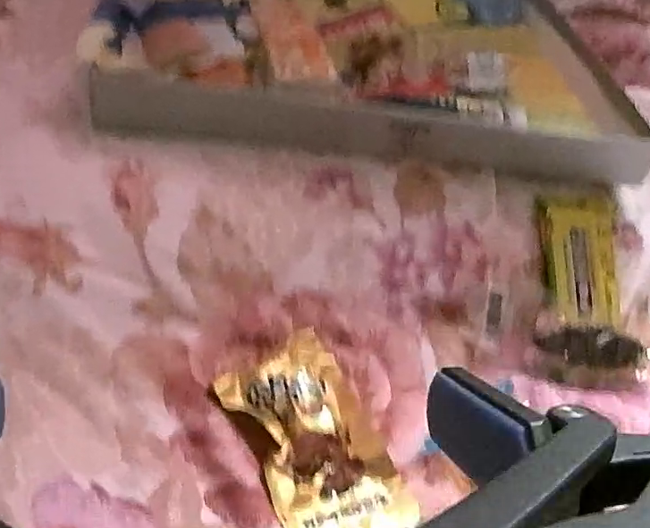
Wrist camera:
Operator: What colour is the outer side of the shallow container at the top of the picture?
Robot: The side of the container is grey.
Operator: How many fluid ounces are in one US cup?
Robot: 8 fluid ounces
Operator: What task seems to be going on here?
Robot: Picking up small packaged items
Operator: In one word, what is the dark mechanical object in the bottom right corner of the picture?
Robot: Gripper
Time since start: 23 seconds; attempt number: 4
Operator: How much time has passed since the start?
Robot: 23 seconds have passed since the start.
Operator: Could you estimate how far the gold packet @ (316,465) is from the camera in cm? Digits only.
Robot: 27.3
